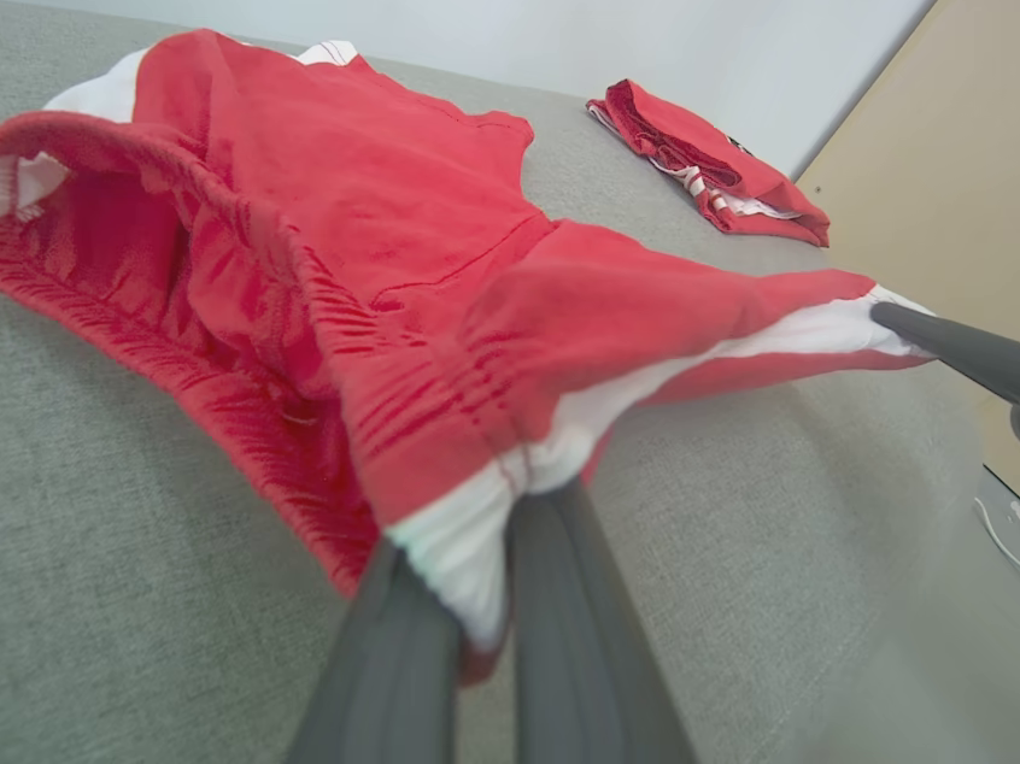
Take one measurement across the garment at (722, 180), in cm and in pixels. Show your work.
Physical span ≈ 21.8 cm
Edge pixels: (605, 97), (807, 241)
Span in the image = √((807 − 605)² + (241 − 97)²) = 248 px
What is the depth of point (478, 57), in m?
0.67
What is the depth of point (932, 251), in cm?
127.8
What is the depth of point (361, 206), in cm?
25.1
